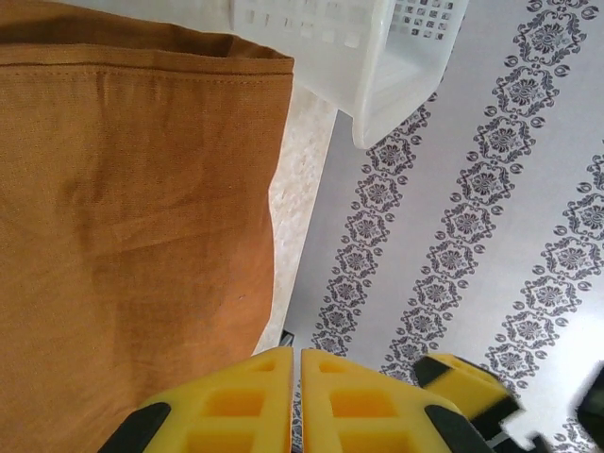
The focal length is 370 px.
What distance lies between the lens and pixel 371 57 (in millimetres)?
162

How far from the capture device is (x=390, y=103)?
0.869ft

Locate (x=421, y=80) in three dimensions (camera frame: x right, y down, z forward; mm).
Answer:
(131, -156, 386)

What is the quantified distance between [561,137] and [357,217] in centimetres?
28.1

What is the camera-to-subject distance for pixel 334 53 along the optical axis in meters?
0.181

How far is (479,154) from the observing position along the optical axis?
0.489m

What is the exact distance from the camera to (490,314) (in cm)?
54.3

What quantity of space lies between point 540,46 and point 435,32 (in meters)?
0.127

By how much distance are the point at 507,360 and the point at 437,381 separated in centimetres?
39.9

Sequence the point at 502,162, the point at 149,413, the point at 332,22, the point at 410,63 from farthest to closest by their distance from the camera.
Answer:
the point at 502,162 → the point at 410,63 → the point at 332,22 → the point at 149,413

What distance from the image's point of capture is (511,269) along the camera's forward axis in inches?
20.20

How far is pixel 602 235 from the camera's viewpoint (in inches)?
18.05

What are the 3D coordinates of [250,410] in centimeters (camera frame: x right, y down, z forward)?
(-0.9, 3.6, 7.3)

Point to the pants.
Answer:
(132, 236)

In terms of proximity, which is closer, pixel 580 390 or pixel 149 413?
pixel 149 413

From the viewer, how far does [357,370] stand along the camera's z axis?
7.8 cm

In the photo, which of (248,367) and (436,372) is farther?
(436,372)
